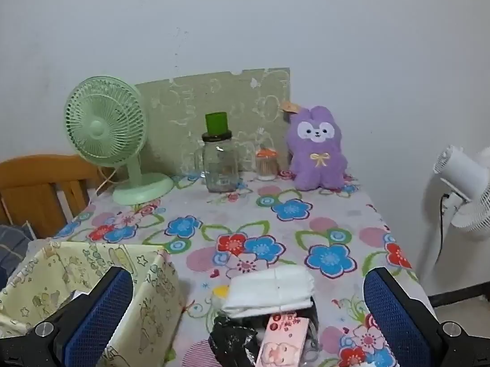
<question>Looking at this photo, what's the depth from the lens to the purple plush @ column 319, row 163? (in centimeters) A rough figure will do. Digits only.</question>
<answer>63</answer>
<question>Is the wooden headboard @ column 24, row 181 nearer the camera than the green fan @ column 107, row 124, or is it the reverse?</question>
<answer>green fan</answer>
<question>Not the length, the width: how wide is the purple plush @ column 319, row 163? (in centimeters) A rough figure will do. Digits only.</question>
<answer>12</answer>
